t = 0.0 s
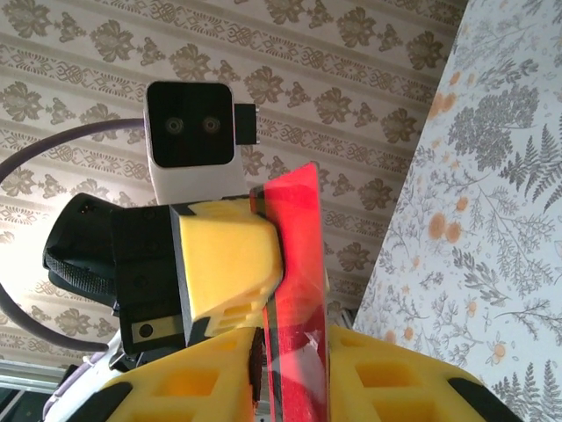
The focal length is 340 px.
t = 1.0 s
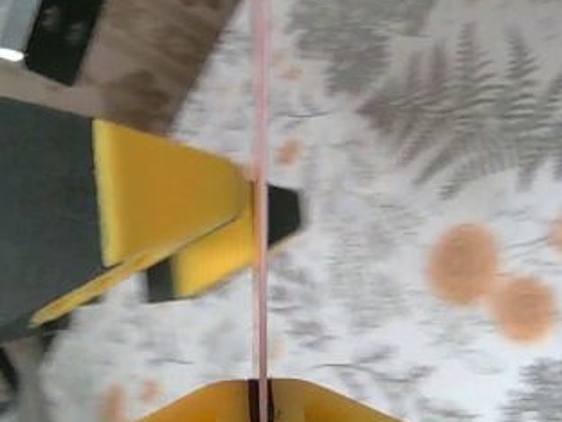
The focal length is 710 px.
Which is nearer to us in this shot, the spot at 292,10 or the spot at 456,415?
spot at 456,415
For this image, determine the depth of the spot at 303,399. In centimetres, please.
8.5
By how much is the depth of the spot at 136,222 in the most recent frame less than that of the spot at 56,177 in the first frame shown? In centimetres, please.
46.5
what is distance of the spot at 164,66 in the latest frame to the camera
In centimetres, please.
68.1
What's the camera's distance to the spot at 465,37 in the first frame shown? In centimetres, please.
53.7
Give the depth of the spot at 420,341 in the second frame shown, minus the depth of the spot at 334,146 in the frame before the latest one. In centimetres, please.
-31.2
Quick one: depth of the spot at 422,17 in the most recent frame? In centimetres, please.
43.0
